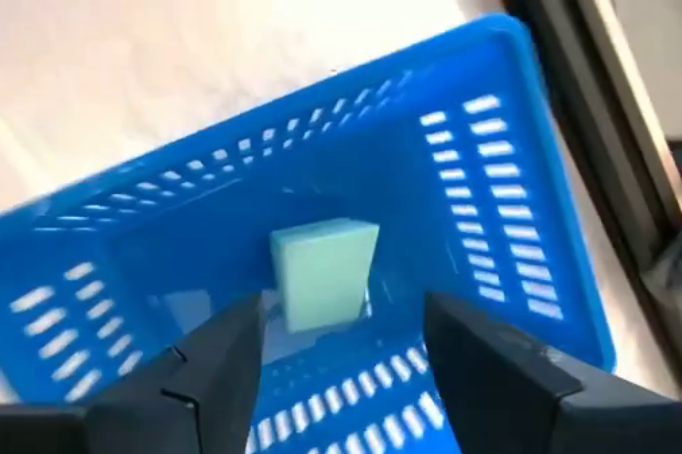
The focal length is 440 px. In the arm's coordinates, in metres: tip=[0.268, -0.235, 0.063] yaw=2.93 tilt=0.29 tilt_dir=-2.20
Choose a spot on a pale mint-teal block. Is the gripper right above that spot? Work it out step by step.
Pale mint-teal block: at (322, 251)
Where the gripper would land: (328, 280)
Gap right in the picture ≈ -0.002 m
Gap up in the picture ≈ 0.011 m
Picture right, in the arm's axes = (cos(yaw), sin(yaw)) = (cos(2.93), sin(2.93)) = (-0.978, 0.210)
Picture up, in the arm's axes = (-sin(yaw), cos(yaw)) = (-0.210, -0.978)
Move = gap right · picture right + gap up · picture up = -0.002 · (-0.978, 0.210) + 0.011 · (-0.210, -0.978) = (0.000, -0.011) m
Goal = tip + move = (0.268, -0.235) + (0.000, -0.011) = (0.268, -0.246) m
Length of the move = √(0.000² + (-0.011)²) = 0.011 m
Lined up (within 0.02 m)? 0.011 < 0.02, so yes
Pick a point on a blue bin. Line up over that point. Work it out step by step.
Blue bin: at (410, 147)
Where the gripper would land: (328, 280)
Gap right in the picture ≈ 0.036 m
Gap up in the picture ≈ 0.049 m
Picture right, in the arm's axes = (cos(yaw), sin(yaw)) = (cos(2.93), sin(2.93)) = (-0.978, 0.210)
Picture up, in the arm's axes = (-sin(yaw), cos(yaw)) = (-0.210, -0.978)
Move = gap right · picture right + gap up · picture up = 0.036 · (-0.978, 0.210) + 0.049 · (-0.210, -0.978) = (-0.045, -0.040) m
Goal = tip + move = (0.268, -0.235) + (-0.045, -0.040) = (0.223, -0.275) m
Length of the move = √((-0.045)² + (-0.040)²) = 0.060 m
Lined up already (within 0.02 m)? 0.060 ≥ 0.02, so no
